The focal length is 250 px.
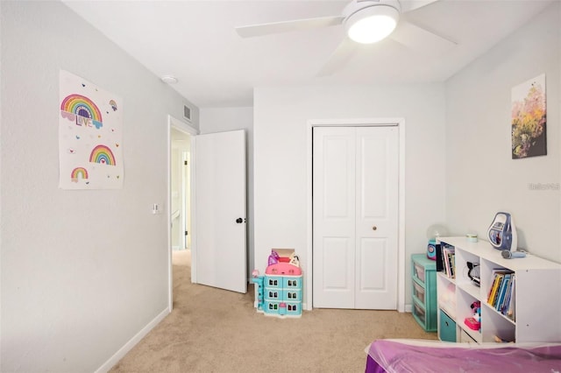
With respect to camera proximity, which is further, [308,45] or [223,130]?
[223,130]

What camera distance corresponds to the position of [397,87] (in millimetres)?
2629

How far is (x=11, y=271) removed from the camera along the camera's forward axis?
3.99 feet

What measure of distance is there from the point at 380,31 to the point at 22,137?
1.91m

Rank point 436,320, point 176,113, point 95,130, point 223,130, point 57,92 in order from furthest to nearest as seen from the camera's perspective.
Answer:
point 223,130, point 176,113, point 436,320, point 95,130, point 57,92

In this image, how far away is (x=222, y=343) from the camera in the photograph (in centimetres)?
211

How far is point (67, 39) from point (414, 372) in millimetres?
2590

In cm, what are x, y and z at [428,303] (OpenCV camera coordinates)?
(135, 107, 225)

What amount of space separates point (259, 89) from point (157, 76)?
1019 mm

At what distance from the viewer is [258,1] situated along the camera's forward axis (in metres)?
1.42

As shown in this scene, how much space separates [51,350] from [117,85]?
1809 millimetres

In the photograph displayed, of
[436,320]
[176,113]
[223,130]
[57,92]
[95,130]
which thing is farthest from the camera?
[223,130]

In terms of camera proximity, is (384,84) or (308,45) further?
(384,84)

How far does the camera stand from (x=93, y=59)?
169 cm

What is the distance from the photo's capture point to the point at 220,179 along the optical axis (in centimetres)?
323

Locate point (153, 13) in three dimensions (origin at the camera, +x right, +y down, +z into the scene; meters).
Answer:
(-0.79, -1.08, 1.53)

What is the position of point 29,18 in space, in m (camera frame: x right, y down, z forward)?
(-1.32, -0.88, 1.29)

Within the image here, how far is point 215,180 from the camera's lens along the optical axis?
3266mm

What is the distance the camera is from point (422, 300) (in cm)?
237

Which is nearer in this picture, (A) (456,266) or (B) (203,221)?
(A) (456,266)

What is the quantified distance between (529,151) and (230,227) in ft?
9.44

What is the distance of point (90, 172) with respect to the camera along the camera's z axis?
65.5 inches

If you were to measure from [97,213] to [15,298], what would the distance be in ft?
2.03
